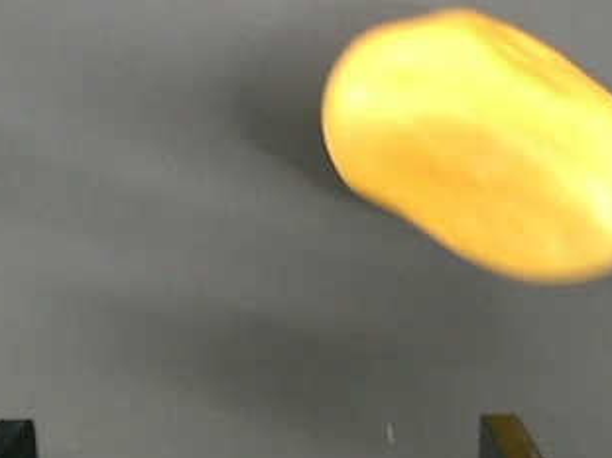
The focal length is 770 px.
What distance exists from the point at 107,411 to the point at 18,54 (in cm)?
13.7

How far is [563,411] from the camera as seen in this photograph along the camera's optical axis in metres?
0.283

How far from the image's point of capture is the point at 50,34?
238 millimetres

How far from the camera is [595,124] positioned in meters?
0.192

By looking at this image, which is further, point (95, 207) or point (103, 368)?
point (103, 368)

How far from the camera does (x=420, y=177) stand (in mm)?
204

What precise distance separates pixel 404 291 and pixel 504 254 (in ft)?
0.219

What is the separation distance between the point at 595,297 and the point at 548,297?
16mm

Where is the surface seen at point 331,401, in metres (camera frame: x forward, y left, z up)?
(0.287, -0.009, -0.064)

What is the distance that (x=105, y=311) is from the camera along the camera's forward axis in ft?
0.908

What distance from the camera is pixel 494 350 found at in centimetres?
27.5

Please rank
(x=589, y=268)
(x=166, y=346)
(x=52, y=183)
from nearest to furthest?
(x=589, y=268)
(x=52, y=183)
(x=166, y=346)

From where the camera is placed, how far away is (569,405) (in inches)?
11.10

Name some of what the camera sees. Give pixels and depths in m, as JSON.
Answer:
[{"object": "potato", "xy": [490, 148], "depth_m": 0.193}]

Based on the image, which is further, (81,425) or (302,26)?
(81,425)

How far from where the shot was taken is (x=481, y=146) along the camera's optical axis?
0.636 ft

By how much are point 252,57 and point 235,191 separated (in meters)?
0.046

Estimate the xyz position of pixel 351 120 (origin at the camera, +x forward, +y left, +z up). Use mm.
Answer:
(205, -12, 29)
